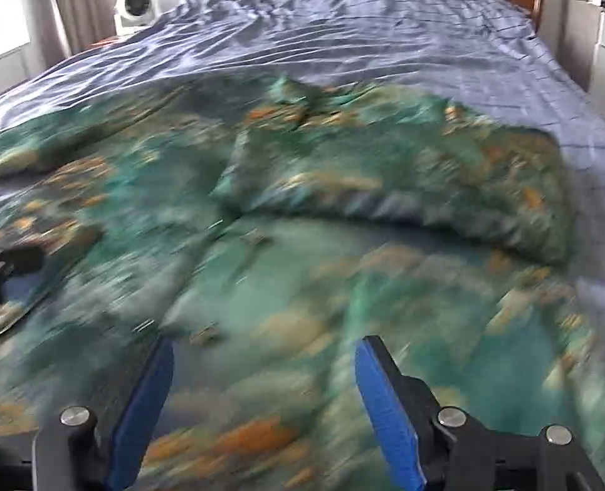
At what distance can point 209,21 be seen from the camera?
1.278 m

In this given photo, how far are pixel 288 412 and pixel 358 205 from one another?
0.164 m

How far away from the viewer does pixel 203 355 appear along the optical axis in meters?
0.193

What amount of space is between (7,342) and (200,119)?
0.358m

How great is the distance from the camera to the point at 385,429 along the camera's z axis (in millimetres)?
90

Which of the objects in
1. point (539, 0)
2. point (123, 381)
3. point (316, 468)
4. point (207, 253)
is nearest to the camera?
point (123, 381)

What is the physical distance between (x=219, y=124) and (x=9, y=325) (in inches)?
13.22

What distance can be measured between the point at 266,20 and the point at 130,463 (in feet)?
4.727

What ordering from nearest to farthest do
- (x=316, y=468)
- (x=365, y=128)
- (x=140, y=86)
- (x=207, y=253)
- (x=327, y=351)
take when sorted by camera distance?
1. (x=316, y=468)
2. (x=327, y=351)
3. (x=207, y=253)
4. (x=365, y=128)
5. (x=140, y=86)

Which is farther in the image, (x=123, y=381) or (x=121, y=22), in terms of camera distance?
(x=121, y=22)

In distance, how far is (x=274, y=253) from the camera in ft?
0.823

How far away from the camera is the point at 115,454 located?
0.210 ft

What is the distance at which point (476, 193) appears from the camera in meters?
0.288

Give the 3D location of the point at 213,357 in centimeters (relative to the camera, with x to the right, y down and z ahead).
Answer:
(-4.6, 5.9, 19.2)

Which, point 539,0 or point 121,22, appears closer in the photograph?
point 539,0

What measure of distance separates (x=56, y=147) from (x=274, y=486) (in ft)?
1.460

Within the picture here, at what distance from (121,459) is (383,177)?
0.276 metres

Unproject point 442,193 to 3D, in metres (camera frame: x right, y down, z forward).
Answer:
(0.110, -0.040, 0.284)

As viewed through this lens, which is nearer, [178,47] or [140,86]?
[140,86]

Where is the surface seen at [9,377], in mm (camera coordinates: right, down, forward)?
(-176, 83, 175)

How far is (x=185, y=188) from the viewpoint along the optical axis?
324 mm

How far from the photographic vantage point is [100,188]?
0.341 meters

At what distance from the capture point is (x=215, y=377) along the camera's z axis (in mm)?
183
